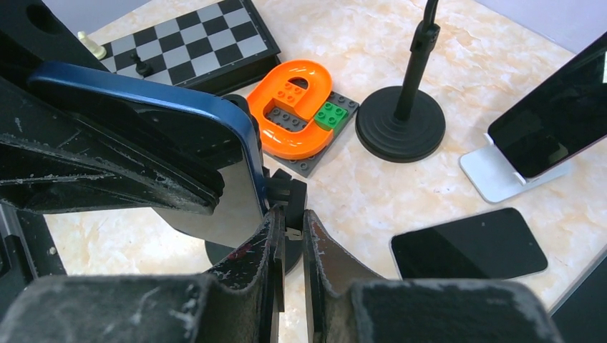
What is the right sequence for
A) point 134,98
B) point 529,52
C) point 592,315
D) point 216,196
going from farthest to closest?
point 529,52 > point 592,315 > point 216,196 > point 134,98

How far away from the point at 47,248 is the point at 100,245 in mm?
81

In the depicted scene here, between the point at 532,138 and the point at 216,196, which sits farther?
the point at 532,138

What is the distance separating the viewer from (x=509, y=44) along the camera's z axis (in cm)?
45.3

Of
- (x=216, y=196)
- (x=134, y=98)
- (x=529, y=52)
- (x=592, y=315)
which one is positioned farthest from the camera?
(x=529, y=52)

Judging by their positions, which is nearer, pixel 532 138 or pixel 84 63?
pixel 84 63

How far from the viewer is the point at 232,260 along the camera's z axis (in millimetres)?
86

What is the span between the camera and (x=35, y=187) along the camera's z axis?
0.124 m

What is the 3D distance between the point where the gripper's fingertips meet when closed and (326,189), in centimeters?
23.2

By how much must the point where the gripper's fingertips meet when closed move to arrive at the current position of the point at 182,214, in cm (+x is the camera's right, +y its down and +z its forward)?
(-6.7, 0.4, 3.1)

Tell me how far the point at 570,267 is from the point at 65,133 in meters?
0.425

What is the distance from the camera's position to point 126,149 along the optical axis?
0.347 feet

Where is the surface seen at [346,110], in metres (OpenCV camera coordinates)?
(0.056, -0.083, 0.408)

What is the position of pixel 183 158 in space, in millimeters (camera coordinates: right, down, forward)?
(-46, -6, 119)

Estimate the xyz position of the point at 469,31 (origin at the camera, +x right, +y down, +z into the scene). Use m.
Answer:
(0.256, -0.220, 0.472)

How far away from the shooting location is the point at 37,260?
15.23 inches

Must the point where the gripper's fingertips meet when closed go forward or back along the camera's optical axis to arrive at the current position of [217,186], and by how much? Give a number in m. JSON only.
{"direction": "back", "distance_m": 0.020}

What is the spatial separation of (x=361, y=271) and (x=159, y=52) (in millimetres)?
491

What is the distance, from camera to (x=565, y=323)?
0.288 m

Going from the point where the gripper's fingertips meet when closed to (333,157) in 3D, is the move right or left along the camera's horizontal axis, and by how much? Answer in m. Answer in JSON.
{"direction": "right", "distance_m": 0.042}

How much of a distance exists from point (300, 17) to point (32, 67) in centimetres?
49.2

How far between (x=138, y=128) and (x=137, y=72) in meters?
0.395

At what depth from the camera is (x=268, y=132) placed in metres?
0.393

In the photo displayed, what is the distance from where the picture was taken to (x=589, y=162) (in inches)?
14.23

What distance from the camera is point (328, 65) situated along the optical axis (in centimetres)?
46.7

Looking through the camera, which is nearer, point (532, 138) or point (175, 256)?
point (532, 138)

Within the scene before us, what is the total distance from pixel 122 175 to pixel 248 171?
4.7cm
